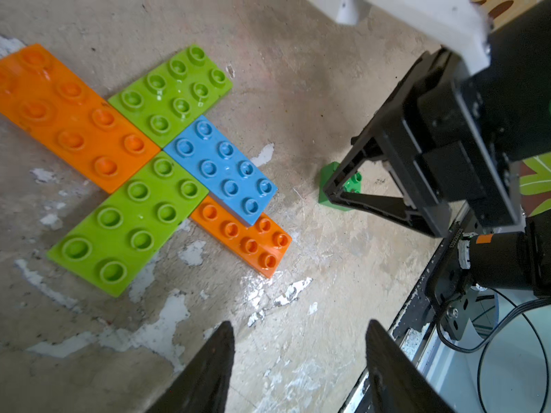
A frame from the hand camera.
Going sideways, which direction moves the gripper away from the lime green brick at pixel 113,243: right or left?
right

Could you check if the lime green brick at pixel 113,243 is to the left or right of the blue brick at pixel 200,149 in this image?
left

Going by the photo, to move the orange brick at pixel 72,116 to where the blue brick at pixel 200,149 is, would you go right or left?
right

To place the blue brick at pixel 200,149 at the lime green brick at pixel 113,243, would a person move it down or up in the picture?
down

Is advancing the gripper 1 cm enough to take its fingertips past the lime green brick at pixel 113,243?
no

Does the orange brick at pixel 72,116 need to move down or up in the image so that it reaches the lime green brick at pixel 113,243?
down

